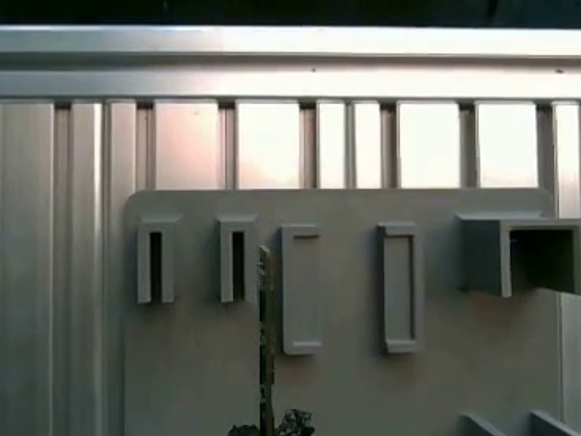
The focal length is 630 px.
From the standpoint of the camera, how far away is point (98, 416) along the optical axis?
11.45 inches

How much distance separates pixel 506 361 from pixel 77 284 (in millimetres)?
208

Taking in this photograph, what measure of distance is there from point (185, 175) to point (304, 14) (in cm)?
93.4

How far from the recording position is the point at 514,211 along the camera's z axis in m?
0.315

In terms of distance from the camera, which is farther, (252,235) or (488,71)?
(488,71)

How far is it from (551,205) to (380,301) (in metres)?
0.099

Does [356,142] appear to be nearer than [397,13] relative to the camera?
Yes

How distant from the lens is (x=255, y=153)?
0.302 meters

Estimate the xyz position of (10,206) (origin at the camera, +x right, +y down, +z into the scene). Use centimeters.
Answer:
(-13.4, -0.5, 28.6)

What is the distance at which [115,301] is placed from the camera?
0.292m

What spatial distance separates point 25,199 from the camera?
0.287 metres

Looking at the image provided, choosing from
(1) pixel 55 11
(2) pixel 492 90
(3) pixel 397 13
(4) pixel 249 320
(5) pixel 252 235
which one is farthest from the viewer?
(3) pixel 397 13

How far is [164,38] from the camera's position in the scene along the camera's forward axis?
0.969ft

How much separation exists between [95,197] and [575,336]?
0.801 feet

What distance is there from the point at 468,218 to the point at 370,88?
7.8 cm

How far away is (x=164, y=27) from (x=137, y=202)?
0.086 metres

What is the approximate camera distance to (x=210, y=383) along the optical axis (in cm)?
29.4

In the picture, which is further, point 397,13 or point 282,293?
point 397,13

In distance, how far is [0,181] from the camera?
0.285 m

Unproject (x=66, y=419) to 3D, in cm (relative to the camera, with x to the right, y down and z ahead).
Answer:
(-10.6, 9.5, 28.9)

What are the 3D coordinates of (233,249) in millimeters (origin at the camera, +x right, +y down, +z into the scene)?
(-26, 14, 280)

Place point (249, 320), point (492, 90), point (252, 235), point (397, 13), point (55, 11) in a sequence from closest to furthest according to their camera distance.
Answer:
1. point (252, 235)
2. point (249, 320)
3. point (492, 90)
4. point (55, 11)
5. point (397, 13)

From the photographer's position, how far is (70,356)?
0.948 feet
